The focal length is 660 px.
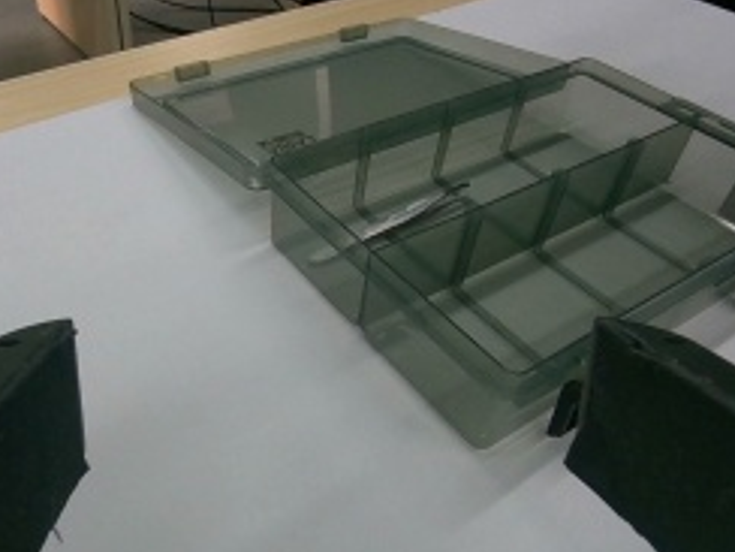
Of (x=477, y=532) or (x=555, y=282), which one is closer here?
(x=477, y=532)

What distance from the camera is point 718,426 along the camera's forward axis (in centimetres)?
8.0

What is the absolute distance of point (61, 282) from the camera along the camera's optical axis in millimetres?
249

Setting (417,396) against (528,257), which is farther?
(528,257)

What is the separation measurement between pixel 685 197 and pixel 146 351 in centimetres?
26.6

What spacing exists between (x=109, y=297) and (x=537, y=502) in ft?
0.559

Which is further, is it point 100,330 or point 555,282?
point 555,282

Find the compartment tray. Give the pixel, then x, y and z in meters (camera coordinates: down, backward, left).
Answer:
(561,242), at (-0.014, -0.305, -0.085)

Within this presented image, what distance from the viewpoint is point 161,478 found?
0.194 meters

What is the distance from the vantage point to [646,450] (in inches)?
3.60

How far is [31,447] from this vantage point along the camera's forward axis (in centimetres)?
7.7

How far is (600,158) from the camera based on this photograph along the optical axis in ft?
0.948

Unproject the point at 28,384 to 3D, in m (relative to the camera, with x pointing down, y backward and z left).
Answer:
(0.014, -0.077, 0.043)

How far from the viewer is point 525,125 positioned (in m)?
0.356

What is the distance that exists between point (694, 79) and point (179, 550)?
1.411ft

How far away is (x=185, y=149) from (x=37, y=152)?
0.074 metres

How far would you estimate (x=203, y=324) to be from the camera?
0.244 m

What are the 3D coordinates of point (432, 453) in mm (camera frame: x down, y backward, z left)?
(59, -217, -21)
